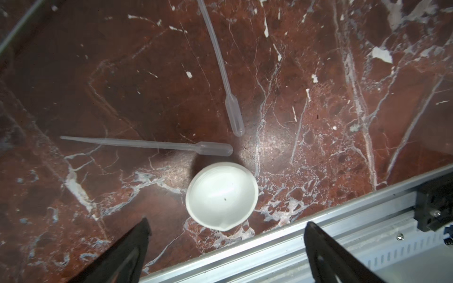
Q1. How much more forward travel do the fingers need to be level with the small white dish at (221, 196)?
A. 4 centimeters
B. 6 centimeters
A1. B

